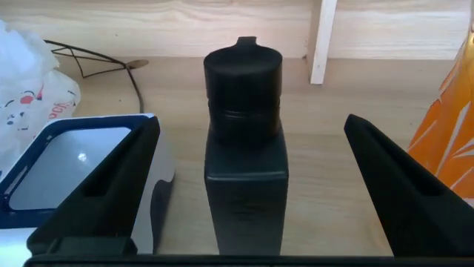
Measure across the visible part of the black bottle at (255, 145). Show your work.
Real size ~ 3.4 cm
Opposite edges: (206, 146), (284, 145)
Apparent size = sqrt((284 - 206)**2 + (146 - 145)**2) = 78 px
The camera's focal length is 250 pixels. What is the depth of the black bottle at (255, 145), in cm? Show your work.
Depth = focal length * real size / apparent size = 250 * 3.4 / 78 = 10.9 cm
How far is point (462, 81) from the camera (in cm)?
10.5
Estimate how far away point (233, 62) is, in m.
0.092
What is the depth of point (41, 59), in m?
0.285
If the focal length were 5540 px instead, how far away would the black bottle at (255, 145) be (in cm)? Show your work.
Depth = focal length * real size / apparent size = 5540 * 3.4 / 78 = 241.5 cm
